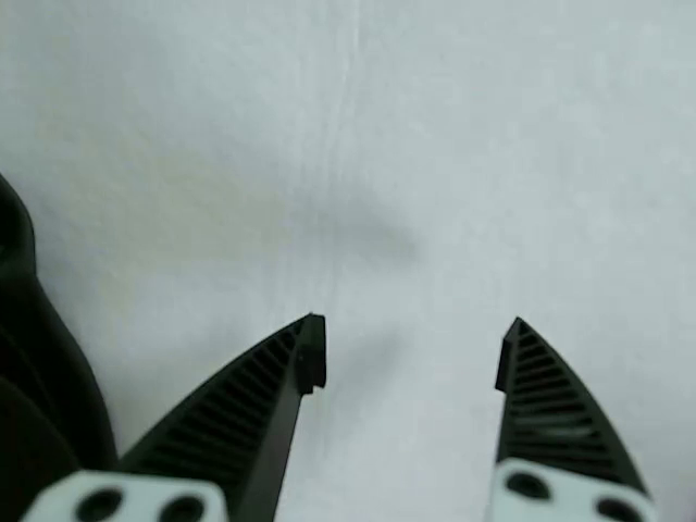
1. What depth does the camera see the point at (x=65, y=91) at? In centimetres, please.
15.5 centimeters
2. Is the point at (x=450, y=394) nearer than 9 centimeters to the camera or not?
No
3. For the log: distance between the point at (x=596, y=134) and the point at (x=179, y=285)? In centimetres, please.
14.0 centimeters
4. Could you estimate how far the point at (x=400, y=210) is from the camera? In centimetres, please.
15.6 centimeters
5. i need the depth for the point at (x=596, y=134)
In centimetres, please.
15.2 centimeters
